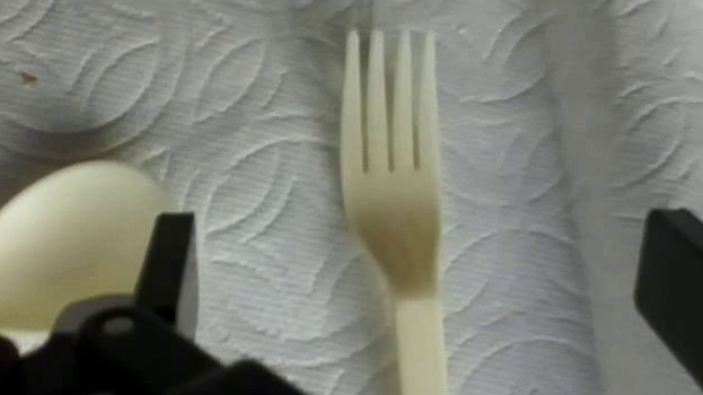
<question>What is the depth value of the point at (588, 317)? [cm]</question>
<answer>20.5 centimetres.</answer>
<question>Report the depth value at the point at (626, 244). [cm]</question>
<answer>19.7 centimetres.</answer>
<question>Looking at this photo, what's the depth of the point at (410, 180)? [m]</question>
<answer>0.197 metres.</answer>
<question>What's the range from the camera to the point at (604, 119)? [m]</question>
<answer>0.202 metres.</answer>
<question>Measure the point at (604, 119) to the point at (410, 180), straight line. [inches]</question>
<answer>1.9 inches.</answer>
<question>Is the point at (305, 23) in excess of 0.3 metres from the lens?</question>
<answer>No.</answer>
